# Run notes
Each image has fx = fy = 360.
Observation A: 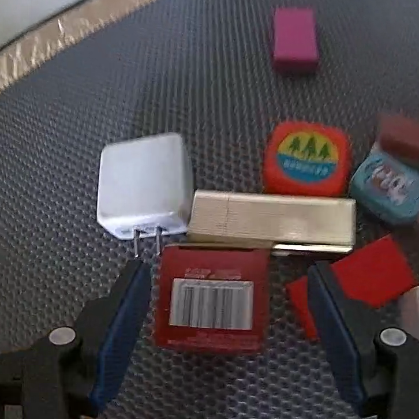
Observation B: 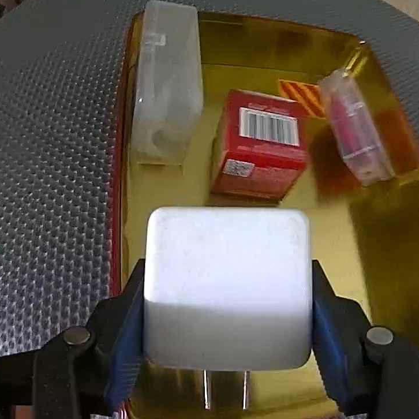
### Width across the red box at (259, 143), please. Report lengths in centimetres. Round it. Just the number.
4

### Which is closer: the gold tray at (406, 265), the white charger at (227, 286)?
white charger

